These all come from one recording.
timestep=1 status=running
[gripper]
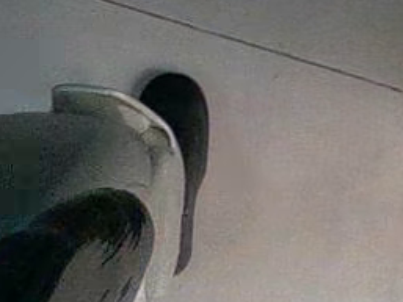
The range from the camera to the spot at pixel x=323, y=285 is 24.3 inches.
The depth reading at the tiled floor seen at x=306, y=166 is 23.7 inches.
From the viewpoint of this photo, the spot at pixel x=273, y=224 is 24.1 inches away.
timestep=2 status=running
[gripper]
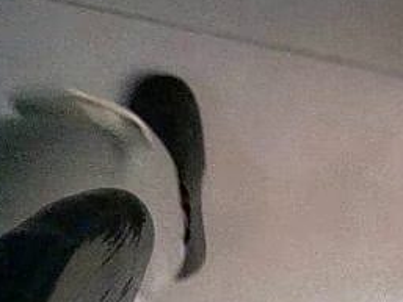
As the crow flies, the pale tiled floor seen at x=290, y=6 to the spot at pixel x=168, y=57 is 4.7 inches.
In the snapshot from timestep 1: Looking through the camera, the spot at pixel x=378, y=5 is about 22.7 inches away.
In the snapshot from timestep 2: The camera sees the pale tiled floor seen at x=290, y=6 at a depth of 22.6 inches.
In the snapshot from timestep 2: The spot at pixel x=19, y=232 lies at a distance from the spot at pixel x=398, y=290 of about 22.6 inches.
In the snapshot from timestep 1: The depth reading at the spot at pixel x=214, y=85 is 23.4 inches.
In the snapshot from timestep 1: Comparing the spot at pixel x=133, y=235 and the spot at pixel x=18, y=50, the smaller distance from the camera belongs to the spot at pixel x=133, y=235.
